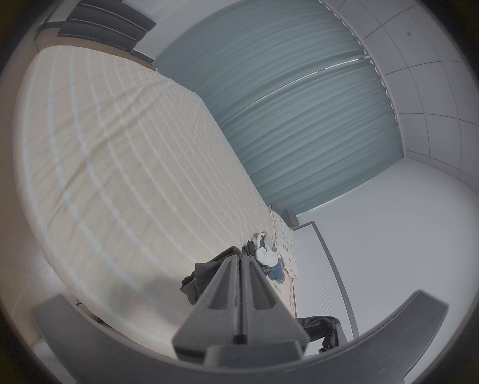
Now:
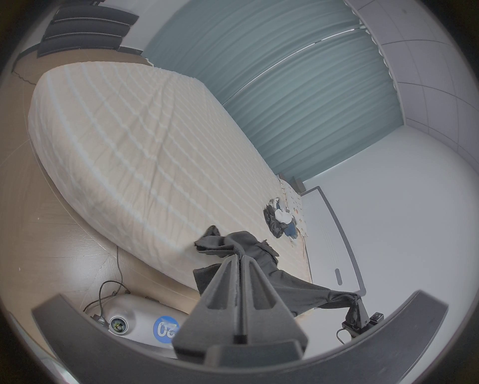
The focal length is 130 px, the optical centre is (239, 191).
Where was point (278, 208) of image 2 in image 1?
[261, 247]
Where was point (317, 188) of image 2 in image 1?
[311, 223]
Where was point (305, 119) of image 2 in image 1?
[304, 149]
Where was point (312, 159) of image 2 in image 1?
[308, 192]
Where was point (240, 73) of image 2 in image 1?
[242, 95]
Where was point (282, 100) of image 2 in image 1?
[281, 126]
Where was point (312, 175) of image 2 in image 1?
[307, 208]
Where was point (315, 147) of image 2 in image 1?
[313, 179]
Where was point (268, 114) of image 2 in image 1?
[265, 140]
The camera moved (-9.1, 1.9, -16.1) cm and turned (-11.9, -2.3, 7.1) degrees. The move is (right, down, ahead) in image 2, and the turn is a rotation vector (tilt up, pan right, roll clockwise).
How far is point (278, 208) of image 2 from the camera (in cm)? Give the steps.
In image 1: (261, 247)
Lens distortion: small
With the camera's turn undone = (261, 247) rotated by (11.9, 2.3, -7.1) degrees = (270, 214)
Parallax in x = 270 - 278 = -8 px, too small to triangulate
Depth by eye: about 87.6 cm
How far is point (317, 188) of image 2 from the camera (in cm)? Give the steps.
In image 1: (311, 223)
Lens distortion: too large to triangulate
Depth by eye: about 169.5 cm
